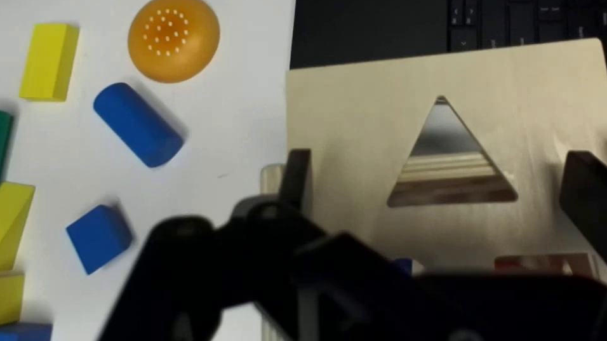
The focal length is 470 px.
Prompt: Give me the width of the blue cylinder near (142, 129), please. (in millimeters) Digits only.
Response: 29

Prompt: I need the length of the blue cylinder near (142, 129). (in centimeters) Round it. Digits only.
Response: 7

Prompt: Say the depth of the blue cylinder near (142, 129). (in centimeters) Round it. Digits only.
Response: 31

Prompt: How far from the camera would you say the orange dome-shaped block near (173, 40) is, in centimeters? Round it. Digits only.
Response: 34

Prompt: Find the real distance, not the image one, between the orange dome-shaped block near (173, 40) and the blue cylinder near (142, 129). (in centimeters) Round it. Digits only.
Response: 7

